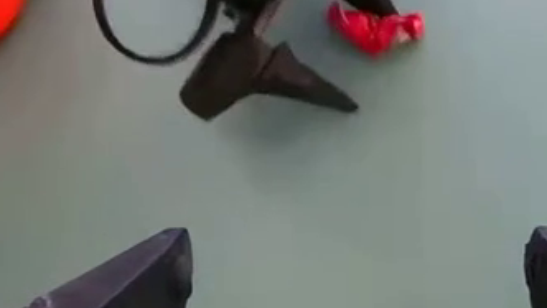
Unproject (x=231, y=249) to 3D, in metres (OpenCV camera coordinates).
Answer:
(-0.027, 0.062, 0.350)

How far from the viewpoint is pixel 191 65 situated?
418mm

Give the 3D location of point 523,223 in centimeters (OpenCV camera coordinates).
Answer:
(14.9, 4.1, 30.7)

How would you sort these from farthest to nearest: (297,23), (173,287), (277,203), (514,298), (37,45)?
(37,45)
(297,23)
(277,203)
(514,298)
(173,287)

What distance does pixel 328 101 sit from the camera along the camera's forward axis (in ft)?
1.171

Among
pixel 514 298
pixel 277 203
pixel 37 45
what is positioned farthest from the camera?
pixel 37 45

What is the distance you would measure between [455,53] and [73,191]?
0.952 ft

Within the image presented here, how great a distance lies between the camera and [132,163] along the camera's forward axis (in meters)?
0.397

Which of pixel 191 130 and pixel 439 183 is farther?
pixel 191 130

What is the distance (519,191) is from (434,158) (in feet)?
0.183

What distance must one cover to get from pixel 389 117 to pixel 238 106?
110mm

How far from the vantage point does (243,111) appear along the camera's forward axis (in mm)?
389

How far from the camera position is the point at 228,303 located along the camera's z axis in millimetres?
337

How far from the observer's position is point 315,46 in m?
0.394

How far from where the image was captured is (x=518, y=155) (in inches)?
12.72

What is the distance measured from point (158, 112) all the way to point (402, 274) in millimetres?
214

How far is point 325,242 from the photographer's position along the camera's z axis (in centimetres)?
33.5

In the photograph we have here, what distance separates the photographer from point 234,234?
354 mm

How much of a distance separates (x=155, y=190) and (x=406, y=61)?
7.76 inches

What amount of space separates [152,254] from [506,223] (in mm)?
272

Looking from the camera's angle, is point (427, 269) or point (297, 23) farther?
point (297, 23)

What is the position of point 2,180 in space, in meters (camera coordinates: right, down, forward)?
(-0.205, 0.020, 0.423)

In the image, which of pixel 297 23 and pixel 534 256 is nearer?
pixel 534 256
